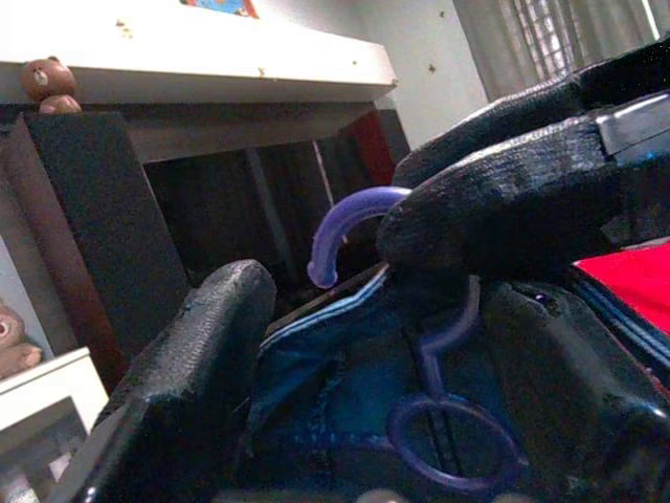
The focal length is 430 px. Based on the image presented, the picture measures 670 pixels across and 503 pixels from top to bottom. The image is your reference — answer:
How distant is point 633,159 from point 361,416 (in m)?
0.10

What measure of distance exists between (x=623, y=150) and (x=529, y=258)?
2.6 cm

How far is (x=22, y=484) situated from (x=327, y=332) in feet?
3.63

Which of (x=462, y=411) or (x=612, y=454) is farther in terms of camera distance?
(x=462, y=411)

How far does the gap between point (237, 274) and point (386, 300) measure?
0.143ft

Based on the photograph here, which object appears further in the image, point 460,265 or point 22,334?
point 22,334

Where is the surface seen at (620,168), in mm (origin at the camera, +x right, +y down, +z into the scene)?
(52, -15, 79)

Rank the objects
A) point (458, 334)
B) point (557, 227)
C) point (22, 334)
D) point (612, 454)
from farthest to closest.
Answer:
point (22, 334), point (458, 334), point (557, 227), point (612, 454)

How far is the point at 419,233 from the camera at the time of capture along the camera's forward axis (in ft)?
0.29

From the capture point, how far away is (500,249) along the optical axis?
0.08 m

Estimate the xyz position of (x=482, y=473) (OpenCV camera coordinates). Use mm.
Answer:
(42, 66, 126)

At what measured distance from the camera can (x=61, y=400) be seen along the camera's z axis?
90.7 cm

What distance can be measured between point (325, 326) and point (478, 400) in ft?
0.16

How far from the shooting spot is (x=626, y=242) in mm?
87

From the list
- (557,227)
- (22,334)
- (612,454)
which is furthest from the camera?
(22,334)

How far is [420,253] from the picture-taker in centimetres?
9.1

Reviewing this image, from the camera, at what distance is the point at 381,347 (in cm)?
12.8

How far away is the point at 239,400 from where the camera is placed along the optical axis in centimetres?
7.7

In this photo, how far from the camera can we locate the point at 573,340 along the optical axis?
66 mm

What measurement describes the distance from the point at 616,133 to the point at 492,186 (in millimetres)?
25

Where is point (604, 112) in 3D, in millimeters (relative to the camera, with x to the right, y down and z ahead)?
(51, -26, 81)

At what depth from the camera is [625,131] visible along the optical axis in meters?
0.08

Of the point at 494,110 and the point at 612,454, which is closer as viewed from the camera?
the point at 612,454
